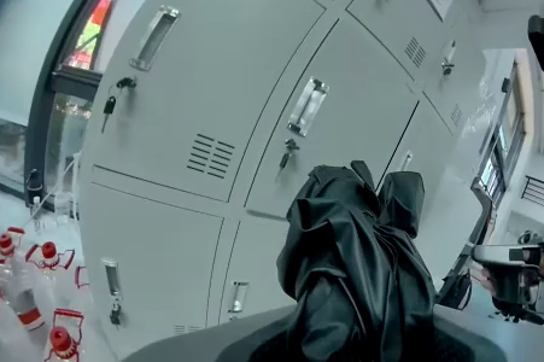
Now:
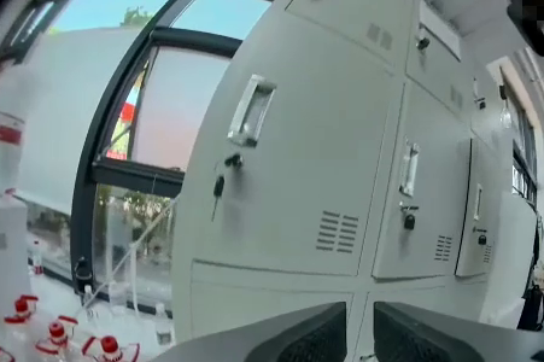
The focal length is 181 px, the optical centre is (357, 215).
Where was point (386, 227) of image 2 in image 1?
[266, 162]
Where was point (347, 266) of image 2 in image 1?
[218, 190]
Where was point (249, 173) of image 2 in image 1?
[140, 94]
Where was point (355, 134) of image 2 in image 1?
[250, 59]
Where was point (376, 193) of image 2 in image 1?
[261, 125]
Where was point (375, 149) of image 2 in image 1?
[271, 78]
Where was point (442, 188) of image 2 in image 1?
[354, 141]
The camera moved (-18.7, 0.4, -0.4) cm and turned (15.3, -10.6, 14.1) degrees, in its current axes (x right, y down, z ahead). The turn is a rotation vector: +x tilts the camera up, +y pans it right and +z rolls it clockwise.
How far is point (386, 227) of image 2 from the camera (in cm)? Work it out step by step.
Same point in image 1: (266, 162)
Lens distortion: too large to triangulate
Depth ≈ 39.0 cm
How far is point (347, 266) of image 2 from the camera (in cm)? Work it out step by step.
Same point in image 1: (218, 190)
Lens distortion: too large to triangulate
Depth ≈ 35.4 cm
